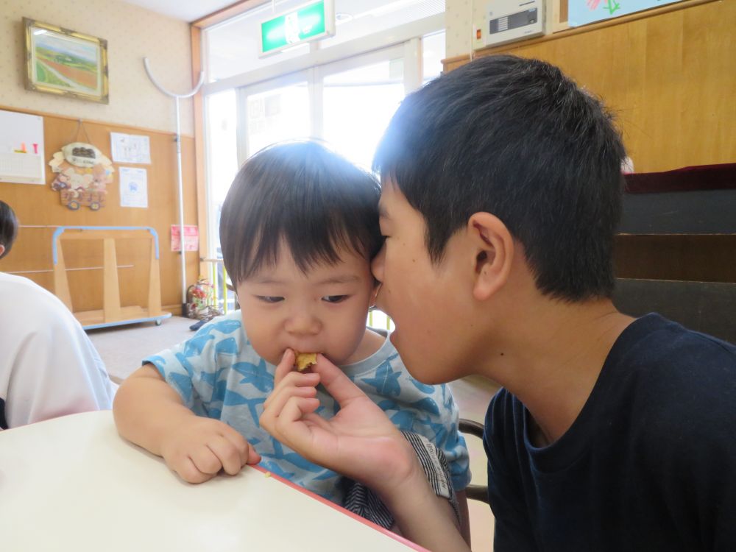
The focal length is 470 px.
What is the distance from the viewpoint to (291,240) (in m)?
0.75

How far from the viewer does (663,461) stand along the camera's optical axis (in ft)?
1.64

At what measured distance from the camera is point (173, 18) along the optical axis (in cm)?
534

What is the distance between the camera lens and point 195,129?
220 inches

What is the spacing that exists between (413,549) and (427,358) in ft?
1.07

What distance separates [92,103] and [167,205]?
1.23 meters

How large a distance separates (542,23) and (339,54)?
2192mm

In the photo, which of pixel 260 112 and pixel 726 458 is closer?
pixel 726 458

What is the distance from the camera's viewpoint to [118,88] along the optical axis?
195 inches

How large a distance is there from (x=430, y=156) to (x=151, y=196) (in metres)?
5.29

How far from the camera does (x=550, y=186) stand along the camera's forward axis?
0.60 metres

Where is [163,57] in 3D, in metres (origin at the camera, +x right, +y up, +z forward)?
(-2.28, 2.43, 5.27)

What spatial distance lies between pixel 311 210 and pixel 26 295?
74 cm

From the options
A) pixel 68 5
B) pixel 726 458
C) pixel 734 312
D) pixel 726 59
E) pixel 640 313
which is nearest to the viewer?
pixel 726 458

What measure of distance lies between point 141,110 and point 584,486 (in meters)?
5.67

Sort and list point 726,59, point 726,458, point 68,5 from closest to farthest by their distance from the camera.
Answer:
point 726,458 → point 726,59 → point 68,5

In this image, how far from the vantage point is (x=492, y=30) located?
2.78 m

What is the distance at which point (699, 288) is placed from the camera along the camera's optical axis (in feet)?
4.68

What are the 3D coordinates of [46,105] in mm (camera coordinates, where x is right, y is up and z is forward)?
(-3046, 1612, 4484)

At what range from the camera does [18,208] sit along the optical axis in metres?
4.33

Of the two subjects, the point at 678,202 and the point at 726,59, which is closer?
the point at 678,202

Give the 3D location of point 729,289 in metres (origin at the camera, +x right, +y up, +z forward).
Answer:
(1.04, -0.04, 1.37)

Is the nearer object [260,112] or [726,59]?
[726,59]
